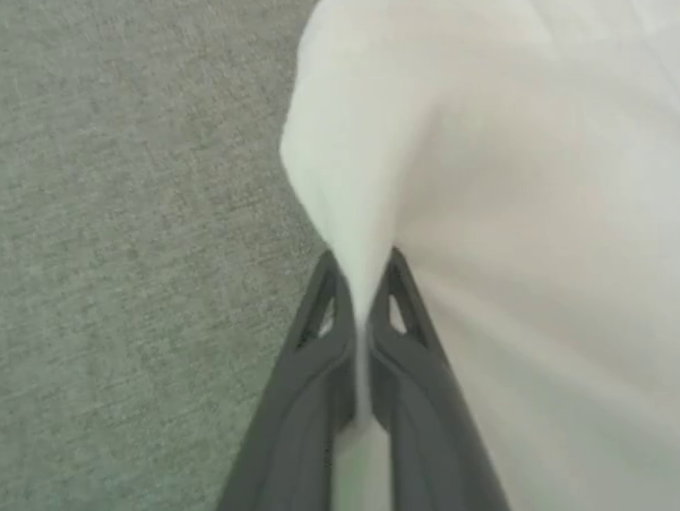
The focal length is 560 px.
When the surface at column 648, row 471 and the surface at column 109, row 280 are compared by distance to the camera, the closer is the surface at column 648, row 471.
